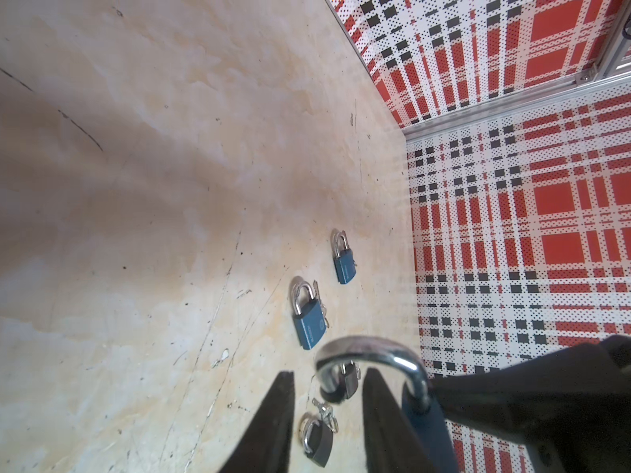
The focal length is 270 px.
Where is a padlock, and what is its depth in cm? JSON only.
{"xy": [344, 263], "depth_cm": 35.7}
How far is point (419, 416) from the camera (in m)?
0.096
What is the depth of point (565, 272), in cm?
62.2
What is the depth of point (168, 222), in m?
0.174
